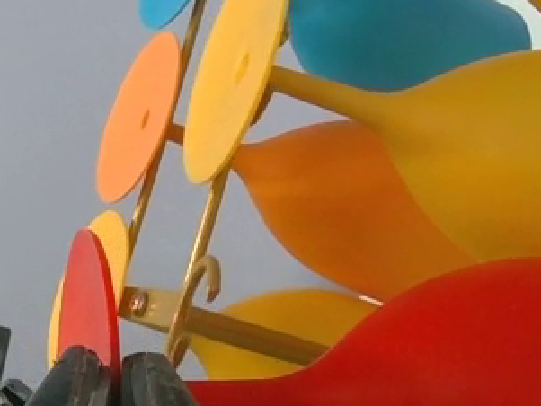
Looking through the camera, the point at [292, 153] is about 35.1 cm away.
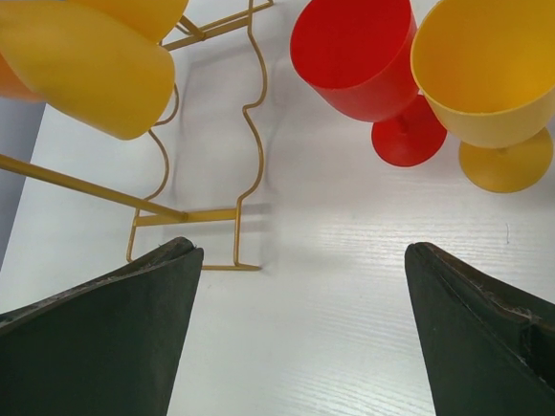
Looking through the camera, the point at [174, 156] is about 56.6 cm away.
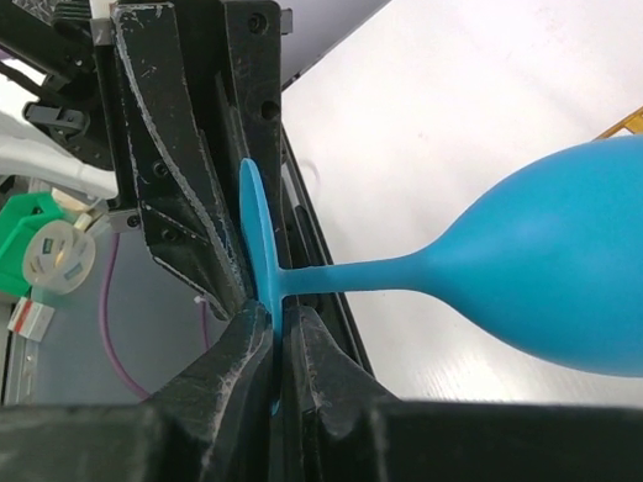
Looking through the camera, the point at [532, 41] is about 50.3 cm away.
